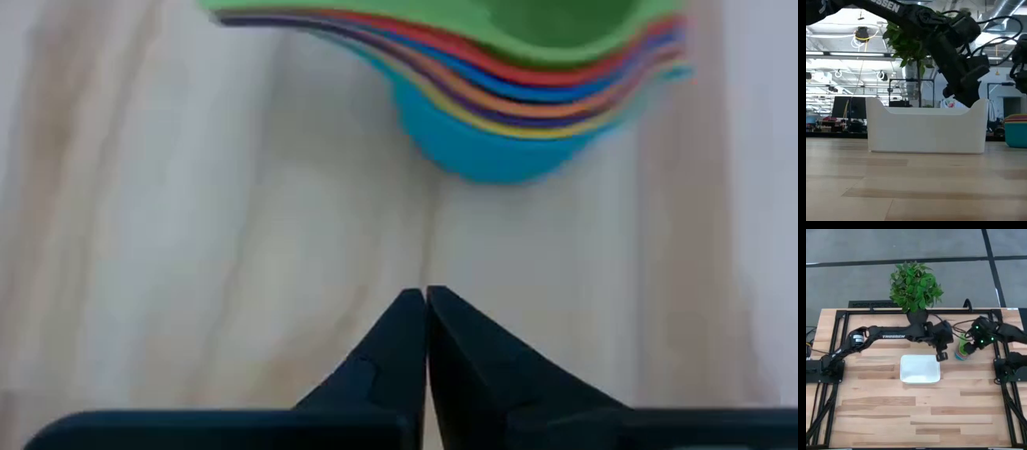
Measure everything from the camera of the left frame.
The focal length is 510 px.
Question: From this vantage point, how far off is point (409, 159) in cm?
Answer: 20.3

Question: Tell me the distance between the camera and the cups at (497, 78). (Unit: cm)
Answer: 14.1

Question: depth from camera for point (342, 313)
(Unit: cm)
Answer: 18.8

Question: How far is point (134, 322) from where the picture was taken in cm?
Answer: 18.4

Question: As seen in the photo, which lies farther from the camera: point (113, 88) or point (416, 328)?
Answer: point (113, 88)

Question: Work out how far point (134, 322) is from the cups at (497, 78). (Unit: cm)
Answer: 15.3

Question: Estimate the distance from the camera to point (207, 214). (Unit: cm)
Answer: 19.5

